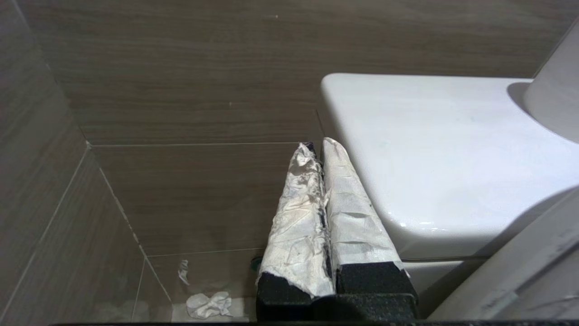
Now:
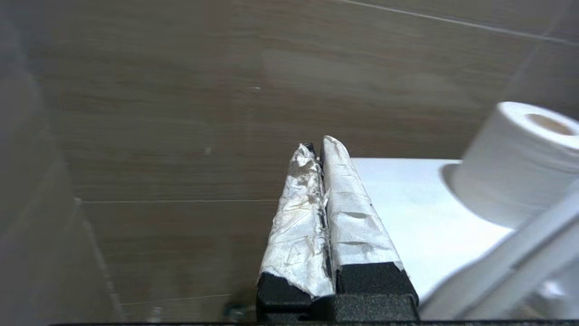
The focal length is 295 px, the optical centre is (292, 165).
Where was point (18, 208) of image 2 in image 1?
[15, 144]
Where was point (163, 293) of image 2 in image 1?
[188, 246]
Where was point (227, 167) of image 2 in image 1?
[244, 102]
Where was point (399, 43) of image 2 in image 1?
out of view
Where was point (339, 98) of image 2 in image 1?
[376, 7]
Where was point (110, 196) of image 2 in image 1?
[121, 139]
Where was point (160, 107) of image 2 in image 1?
[161, 25]
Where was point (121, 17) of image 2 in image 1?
out of view
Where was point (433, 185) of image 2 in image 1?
[503, 103]
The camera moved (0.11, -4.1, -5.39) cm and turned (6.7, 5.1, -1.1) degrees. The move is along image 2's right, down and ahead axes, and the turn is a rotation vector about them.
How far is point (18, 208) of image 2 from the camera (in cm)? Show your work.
Same point in image 1: (15, 144)
Lens distortion: small
Without the rotation = (15, 144) rotated by (-6.7, -5.1, 1.1) degrees = (-38, 172)
Shift in x = -38 - 18 = -56 px
Pixels from centre = -38 - 292 = -330 px
Depth = (focal length × move right - pixels from centre × move ahead) / shift = (295 × 0.11 - (-330) × (-5.39)) / (-56) = (32.45 - 1778.7) / (-56) = -1746.25 / (-56) = 31.2 cm
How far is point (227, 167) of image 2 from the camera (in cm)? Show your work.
Same point in image 1: (244, 102)
Lens distortion: small
Without the rotation = (244, 102) rotated by (-6.7, -5.1, 1.1) degrees = (219, 135)
Shift in y = 135 - 167 = -32 px
Pixels from centre = 135 - 165 = -30 px
Depth = (focal length × move down - pixels from centre × move ahead) / shift = (295 × (-4.1) - (-30) × (-5.39)) / (-32) = (-1209.5 - 161.7) / (-32) = -1371.2 / (-32) = 42.9 cm
